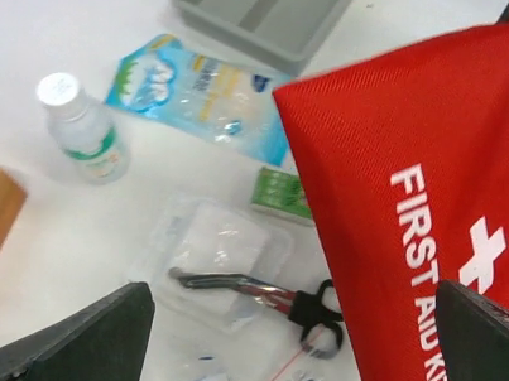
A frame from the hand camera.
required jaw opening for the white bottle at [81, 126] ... 1.7 inches
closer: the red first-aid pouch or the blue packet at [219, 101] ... the red first-aid pouch
